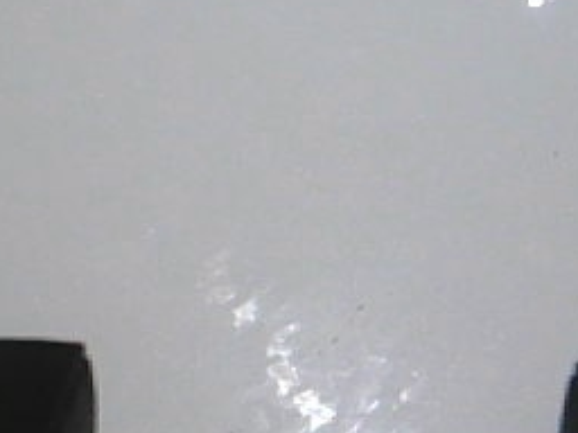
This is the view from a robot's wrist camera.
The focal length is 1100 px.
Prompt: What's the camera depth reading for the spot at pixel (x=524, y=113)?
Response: 0.491 metres

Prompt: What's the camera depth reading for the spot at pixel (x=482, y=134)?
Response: 0.485 metres

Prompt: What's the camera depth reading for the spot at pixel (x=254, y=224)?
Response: 0.464 metres

